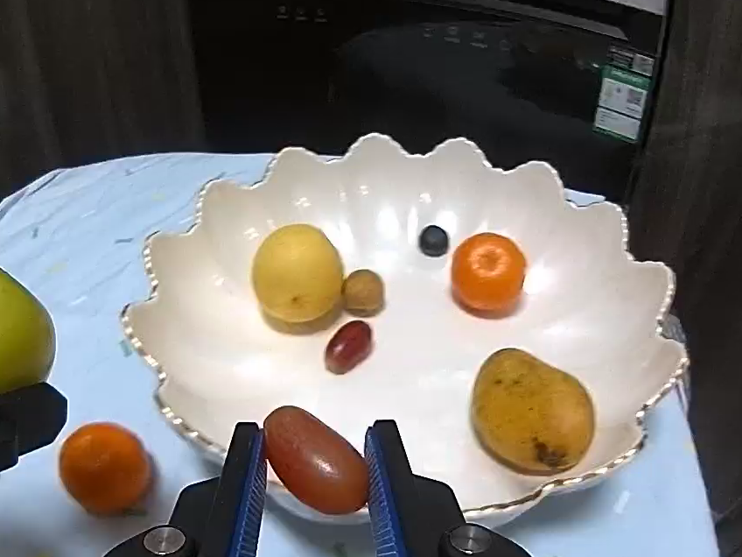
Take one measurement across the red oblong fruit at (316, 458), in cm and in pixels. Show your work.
True size ~ 1.7 cm
Edges: (290, 491), (337, 433)
Size in pixels = sqrt((337 - 290)**2 + (491 - 433)**2) = 75 px
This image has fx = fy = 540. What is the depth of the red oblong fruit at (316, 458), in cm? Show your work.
Distance from the camera = focal length * true size / size in pixels = 540 * 1.7 / 75 = 12.2 cm
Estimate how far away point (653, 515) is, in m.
0.209
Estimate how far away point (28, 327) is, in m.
0.131
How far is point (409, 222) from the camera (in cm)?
37.3
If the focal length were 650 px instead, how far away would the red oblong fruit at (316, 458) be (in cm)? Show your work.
Distance from the camera = focal length * true size / size in pixels = 650 * 1.7 / 75 = 14.7 cm
